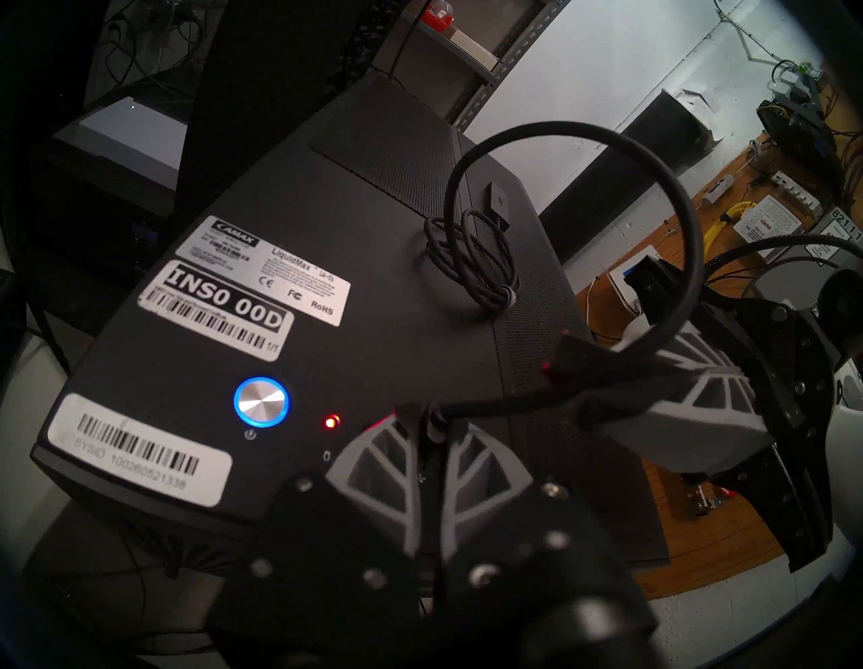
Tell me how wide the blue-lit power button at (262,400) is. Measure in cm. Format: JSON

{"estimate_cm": 1.8}

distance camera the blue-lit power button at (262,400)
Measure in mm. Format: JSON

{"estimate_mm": 104}

